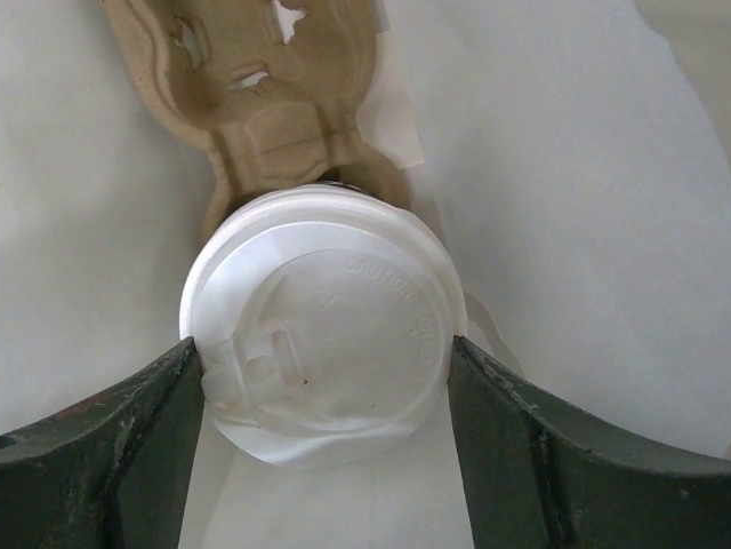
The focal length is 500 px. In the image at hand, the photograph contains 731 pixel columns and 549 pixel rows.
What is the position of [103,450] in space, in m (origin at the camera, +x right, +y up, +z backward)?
(-0.042, -0.028, -0.076)

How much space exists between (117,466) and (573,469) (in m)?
0.072

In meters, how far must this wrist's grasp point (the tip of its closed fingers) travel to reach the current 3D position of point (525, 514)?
0.075

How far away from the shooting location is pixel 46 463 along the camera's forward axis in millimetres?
61

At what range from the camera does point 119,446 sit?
8.1 cm

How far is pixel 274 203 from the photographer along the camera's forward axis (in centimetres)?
12.9

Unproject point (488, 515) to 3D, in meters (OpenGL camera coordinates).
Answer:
(0.027, -0.053, -0.109)

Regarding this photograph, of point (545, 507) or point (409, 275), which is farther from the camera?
point (409, 275)

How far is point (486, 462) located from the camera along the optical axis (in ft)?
0.364

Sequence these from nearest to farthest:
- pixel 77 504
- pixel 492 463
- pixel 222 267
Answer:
1. pixel 77 504
2. pixel 492 463
3. pixel 222 267

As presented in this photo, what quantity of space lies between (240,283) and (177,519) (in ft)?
0.191

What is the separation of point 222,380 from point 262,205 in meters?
0.049

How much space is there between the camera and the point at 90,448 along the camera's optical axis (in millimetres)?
72

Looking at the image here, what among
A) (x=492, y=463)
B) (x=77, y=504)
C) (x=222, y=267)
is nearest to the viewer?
(x=77, y=504)

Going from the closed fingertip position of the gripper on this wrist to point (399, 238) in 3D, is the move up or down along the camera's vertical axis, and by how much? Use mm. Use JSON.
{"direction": "up", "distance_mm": 31}

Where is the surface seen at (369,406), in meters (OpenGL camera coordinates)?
(0.001, -0.038, -0.143)

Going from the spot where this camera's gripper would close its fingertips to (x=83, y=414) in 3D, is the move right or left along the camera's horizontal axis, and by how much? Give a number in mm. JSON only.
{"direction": "left", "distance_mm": 39}

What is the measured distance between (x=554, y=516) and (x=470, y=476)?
1.90 inches

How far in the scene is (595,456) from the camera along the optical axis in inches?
2.60

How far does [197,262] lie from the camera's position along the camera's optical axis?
132mm

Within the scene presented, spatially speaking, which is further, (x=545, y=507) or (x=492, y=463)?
(x=492, y=463)

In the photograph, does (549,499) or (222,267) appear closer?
(549,499)

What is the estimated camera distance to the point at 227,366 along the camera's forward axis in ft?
0.441

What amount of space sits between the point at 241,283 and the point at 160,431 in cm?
4.3

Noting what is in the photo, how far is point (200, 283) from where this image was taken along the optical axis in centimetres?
13.0

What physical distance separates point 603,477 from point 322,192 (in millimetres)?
91

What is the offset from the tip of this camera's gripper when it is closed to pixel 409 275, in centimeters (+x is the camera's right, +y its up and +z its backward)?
(2.2, 2.1, 1.7)
